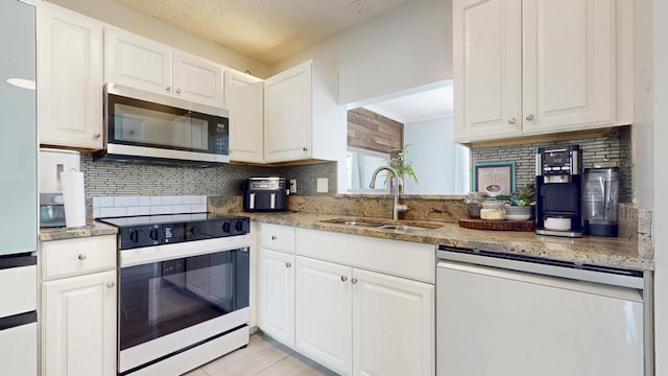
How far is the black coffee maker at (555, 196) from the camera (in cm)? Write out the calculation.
Edge pixels: (558, 146), (558, 236)
Real size ≈ 38.1 cm
Apparent size = 236 − 146 = 90 px
Focal length ≈ 290 px
Distance = focal length × real size ÷ apparent size = 290 × 38.1 ÷ 90 = 122.8 cm
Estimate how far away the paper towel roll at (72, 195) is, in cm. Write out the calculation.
Edge pixels: (72, 169), (76, 227)
Real size ≈ 29.7 cm
Apparent size = √((76 − 72)² + (227 − 169)²) = 58 px
Distance = focal length × real size ÷ apparent size = 290 × 29.7 ÷ 58 = 148.5 cm
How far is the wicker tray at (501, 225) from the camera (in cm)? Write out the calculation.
Edge pixels: (458, 224), (534, 225)
Real size ≈ 36.1 cm
Apparent size = √((534 − 458)² + (225 − 224)²) = 76 px
Distance = focal length × real size ÷ apparent size = 290 × 36.1 ÷ 76 = 137.8 cm
